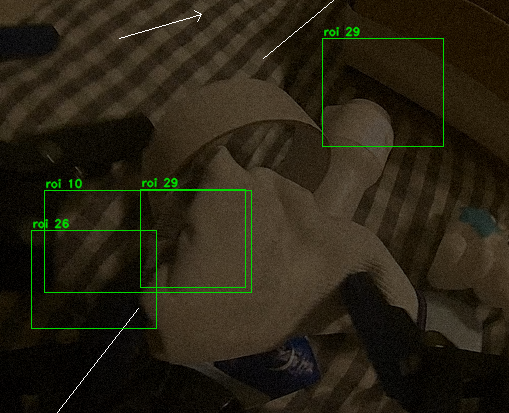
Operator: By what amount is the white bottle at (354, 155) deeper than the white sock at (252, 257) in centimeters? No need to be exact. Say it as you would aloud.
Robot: Seven centimetres.
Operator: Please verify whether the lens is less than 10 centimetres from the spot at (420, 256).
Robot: No.
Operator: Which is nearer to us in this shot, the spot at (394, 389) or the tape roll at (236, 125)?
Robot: The spot at (394, 389).
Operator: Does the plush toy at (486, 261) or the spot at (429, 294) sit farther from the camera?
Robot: The spot at (429, 294).
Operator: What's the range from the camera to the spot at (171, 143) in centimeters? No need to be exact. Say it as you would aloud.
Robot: Eleven centimetres.
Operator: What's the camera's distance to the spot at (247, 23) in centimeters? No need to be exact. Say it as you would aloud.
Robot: Twenty centimetres.
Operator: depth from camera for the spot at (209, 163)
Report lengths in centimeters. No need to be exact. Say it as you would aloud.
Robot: Ten centimetres.
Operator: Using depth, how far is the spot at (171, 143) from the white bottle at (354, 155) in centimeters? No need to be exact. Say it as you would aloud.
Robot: Ten centimetres.
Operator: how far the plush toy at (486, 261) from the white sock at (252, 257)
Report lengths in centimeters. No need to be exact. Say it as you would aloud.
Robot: Eleven centimetres.
